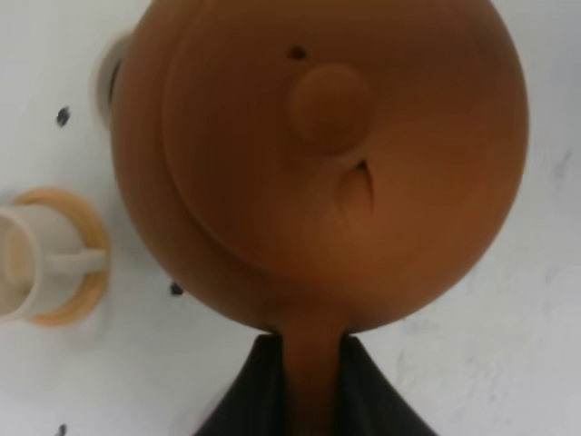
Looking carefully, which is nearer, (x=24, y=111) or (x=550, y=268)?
(x=550, y=268)

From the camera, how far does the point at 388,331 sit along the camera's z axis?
25.7 cm

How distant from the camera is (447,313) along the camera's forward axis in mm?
247

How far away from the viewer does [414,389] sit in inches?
10.00

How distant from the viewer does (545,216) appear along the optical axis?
0.230 meters

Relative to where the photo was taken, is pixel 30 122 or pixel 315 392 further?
pixel 30 122

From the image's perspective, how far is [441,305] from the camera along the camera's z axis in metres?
0.247

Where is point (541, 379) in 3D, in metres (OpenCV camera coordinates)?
(0.106, 0.069, 0.234)

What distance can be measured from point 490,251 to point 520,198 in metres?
0.025

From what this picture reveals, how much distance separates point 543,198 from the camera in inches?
9.06

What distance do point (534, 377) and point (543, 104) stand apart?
0.114 metres

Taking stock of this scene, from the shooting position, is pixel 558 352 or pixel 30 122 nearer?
pixel 558 352

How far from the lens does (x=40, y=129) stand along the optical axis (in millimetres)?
317

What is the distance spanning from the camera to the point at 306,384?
0.094m

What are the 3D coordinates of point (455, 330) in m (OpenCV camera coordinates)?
(0.073, 0.051, 0.246)
